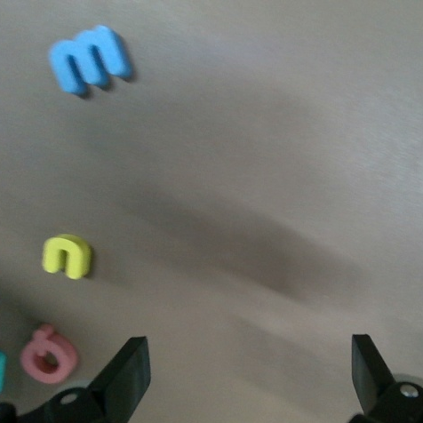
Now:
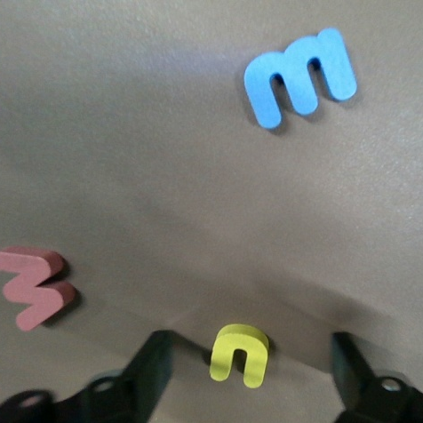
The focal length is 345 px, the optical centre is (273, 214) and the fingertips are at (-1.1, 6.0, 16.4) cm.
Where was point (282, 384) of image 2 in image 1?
[102, 281]
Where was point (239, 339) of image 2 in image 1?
[64, 243]
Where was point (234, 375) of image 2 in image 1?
[59, 268]
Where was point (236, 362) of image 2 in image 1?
[62, 259]
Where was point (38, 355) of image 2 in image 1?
out of view
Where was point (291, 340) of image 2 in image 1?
[118, 251]
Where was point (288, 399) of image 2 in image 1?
[107, 292]
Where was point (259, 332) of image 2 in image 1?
[81, 241]
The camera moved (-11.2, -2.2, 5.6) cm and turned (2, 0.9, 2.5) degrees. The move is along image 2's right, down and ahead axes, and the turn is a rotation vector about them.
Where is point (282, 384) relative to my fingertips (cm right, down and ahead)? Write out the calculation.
In image 1: (102, 281)
Lens distortion: small
With the camera's turn undone = (102, 281) rotated by (-2, -0.9, -2.5) degrees = (97, 302)
Parallax in x = 97 - 282 = -185 px
Pixels from centre = 97 - 273 = -176 px
Depth = (focal length * move right - pixels from centre * move ahead) / parallax = (345 * (-11.2) - (-176) * 5.6) / (-185) = (-3864 - (-985.6)) / (-185) = -2878.4 / (-185) = 15.6 cm
Right of the camera = (x - centre x) * depth / focal length = (282 - 273) * 15.6 / 345 = 0.4 cm
Down from the camera = (y - centre y) * depth / focal length = (384 - 214) * 15.6 / 345 = 7.7 cm
From the fingertips = (right, down, depth) - fingertips = (0.4, 7.7, 15.6) - (-1.1, 6.0, 16.4) = (1.5, 1.7, -0.8) cm
Would closing now pinch that exact spot? maybe
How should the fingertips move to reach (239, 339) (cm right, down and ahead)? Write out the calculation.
In image 1: (64, 243)
Lens distortion: small
With the camera's turn undone = (64, 243) rotated by (-2, -0.9, -2.5) degrees = (57, 265)
Parallax in x = 57 - 239 = -182 px
Pixels from centre = 57 - 273 = -216 px
Depth = (focal length * move right - pixels from centre * move ahead) / parallax = (345 * (-11.2) - (-216) * 5.6) / (-182) = (-3864 - (-1209.6)) / (-182) = -2654.4 / (-182) = 14.6 cm
Right of the camera = (x - centre x) * depth / focal length = (239 - 273) * 14.6 / 345 = -1.4 cm
Down from the camera = (y - centre y) * depth / focal length = (339 - 214) * 14.6 / 345 = 5.3 cm
From the fingertips = (right, down, depth) - fingertips = (-1.4, 5.3, 14.6) - (-1.1, 6.0, 16.4) = (-0.3, -0.7, -1.8) cm
Would closing now pinch that exact spot? yes
